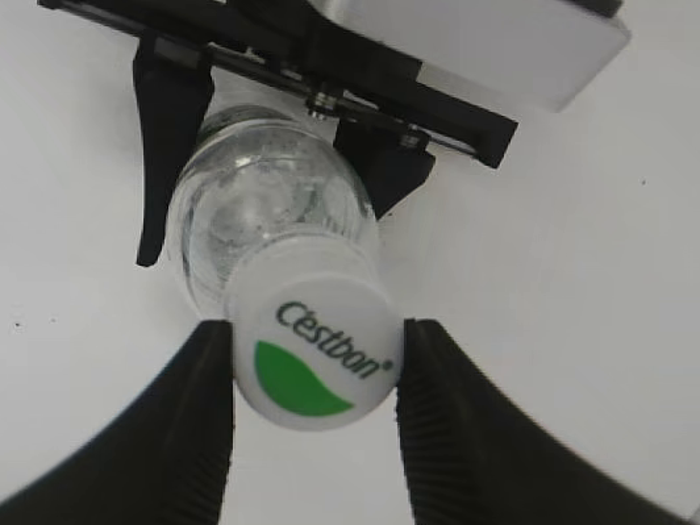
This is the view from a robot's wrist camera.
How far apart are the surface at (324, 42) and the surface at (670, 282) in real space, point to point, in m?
0.258 m
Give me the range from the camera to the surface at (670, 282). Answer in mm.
351 mm
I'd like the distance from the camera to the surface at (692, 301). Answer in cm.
35.8 cm
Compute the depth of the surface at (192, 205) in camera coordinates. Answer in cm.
17.6 cm
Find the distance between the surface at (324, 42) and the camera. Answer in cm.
17.5 cm
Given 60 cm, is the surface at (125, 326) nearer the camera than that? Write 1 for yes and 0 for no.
1
